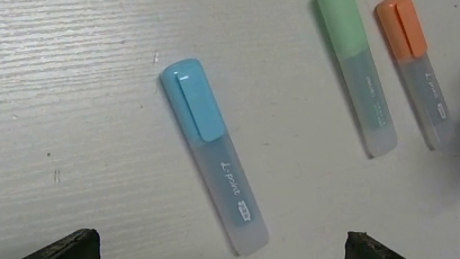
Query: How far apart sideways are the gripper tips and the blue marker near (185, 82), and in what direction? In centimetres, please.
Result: 2.2 cm to the left
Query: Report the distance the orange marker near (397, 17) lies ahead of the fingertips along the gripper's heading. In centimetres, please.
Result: 20.1 cm
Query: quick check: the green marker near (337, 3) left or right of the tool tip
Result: Right
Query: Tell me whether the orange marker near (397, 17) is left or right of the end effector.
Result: Right
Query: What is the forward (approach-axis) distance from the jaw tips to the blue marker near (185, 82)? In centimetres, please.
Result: 11.1 cm
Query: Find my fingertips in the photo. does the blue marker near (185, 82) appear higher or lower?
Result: Higher
